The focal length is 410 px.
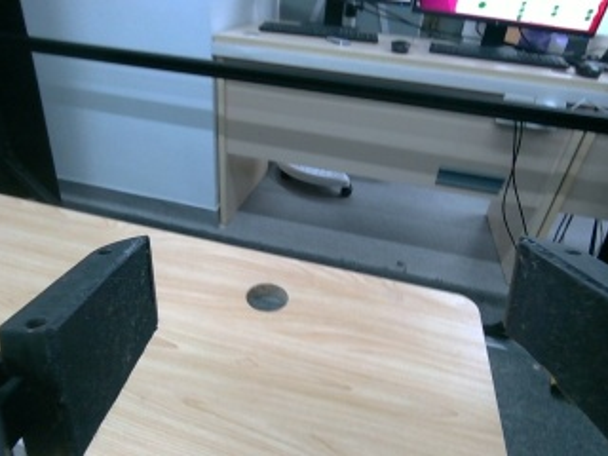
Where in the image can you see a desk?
[388, 105]

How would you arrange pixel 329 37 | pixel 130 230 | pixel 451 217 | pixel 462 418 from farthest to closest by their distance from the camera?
pixel 451 217 → pixel 329 37 → pixel 130 230 → pixel 462 418

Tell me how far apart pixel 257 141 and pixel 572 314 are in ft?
4.96

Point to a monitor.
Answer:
[523,10]

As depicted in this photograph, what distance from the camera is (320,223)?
5.929 ft

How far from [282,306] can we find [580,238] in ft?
5.22

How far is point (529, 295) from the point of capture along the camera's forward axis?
9.0cm

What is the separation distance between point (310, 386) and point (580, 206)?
1.34 metres

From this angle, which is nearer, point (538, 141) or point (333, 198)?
point (538, 141)

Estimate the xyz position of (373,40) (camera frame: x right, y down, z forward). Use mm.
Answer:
(242, -657, 1449)

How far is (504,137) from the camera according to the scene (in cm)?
132.2

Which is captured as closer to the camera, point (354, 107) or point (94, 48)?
point (94, 48)

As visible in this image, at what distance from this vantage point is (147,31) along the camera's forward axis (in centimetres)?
136.9

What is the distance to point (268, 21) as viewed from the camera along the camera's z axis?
1.55m

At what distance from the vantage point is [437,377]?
0.41 meters

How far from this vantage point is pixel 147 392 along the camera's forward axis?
366 millimetres

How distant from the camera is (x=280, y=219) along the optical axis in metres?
1.81

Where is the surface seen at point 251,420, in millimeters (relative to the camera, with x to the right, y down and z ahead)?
(-45, 165, 352)

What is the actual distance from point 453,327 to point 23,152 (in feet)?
5.32
